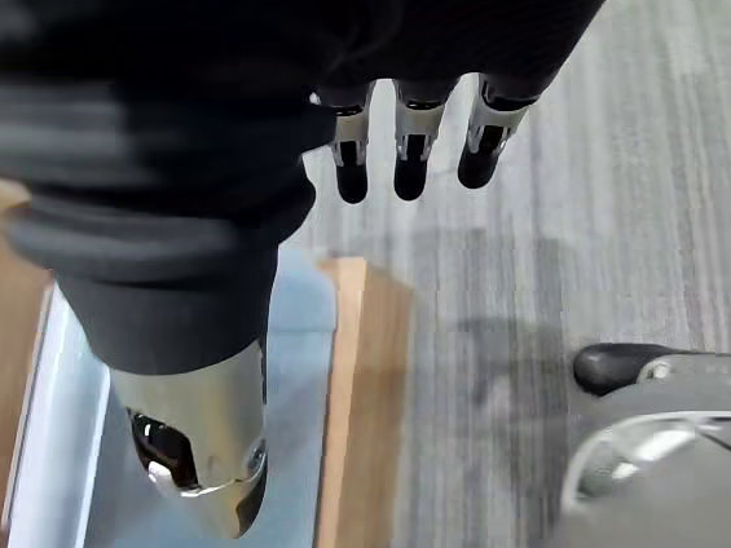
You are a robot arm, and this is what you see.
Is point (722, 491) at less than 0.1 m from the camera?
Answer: No.
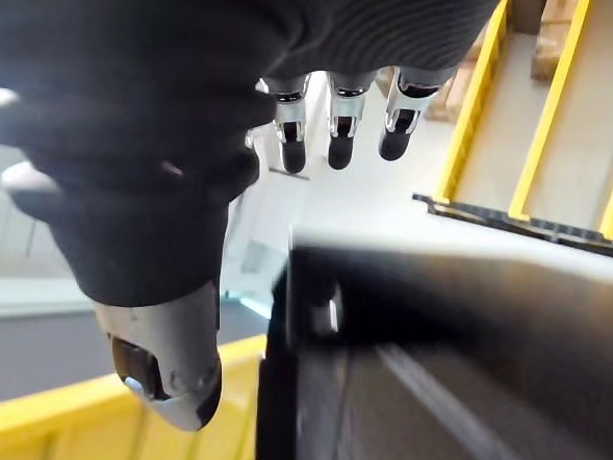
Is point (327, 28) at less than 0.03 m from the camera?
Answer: No.
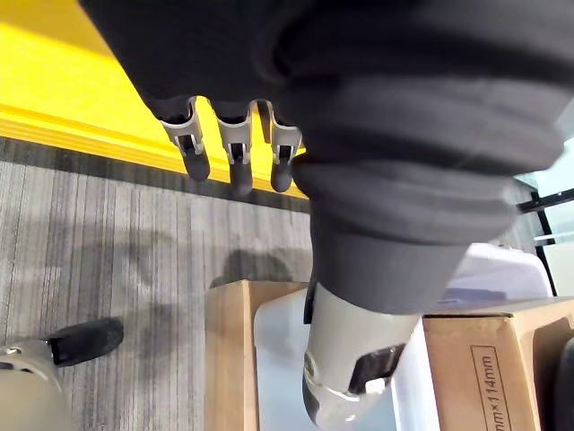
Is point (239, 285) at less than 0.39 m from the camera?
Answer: No.
